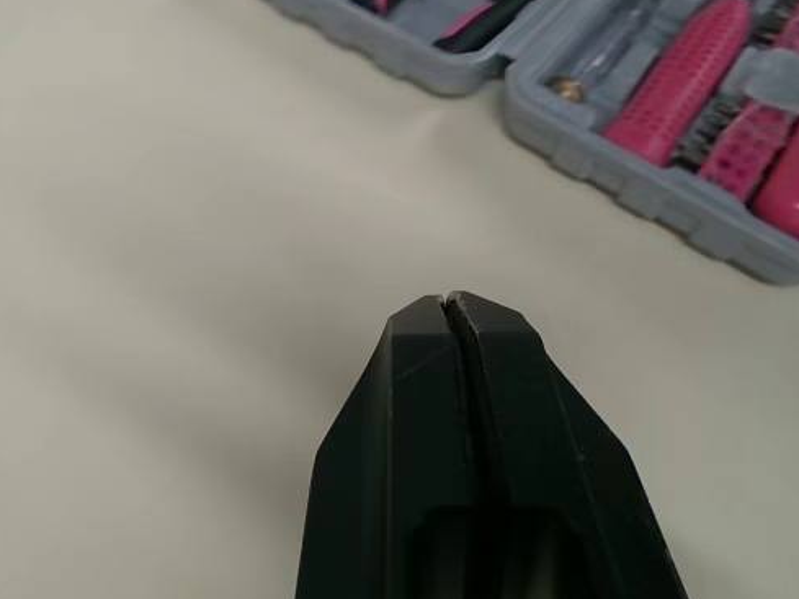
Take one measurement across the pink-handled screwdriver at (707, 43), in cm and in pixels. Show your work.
Real span ≈ 2.1 cm
Edges: (685, 27), (732, 62)
Apparent span = √((732 − 685)² + (62 − 27)²) = 59 px
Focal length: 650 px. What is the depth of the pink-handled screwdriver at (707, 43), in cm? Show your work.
Distance from the camera = focal length × real span ÷ apparent span = 650 × 2.1 ÷ 59 = 23.1 cm
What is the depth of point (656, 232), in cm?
20.9
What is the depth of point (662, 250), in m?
0.205
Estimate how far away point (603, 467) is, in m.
0.063
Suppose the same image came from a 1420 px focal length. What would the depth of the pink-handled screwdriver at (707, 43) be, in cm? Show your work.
Distance from the camera = focal length × real span ÷ apparent span = 1420 × 2.1 ÷ 59 = 50.5 cm
